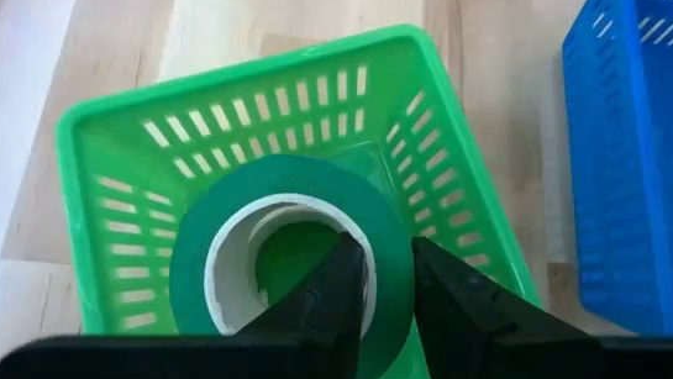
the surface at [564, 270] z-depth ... 16.3 centimetres
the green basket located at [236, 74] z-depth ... 11.4 centimetres
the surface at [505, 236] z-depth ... 10.7 centimetres
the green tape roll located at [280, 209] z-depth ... 10.8 centimetres
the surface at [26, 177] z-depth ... 16.2 centimetres
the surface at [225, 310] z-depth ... 10.3 centimetres
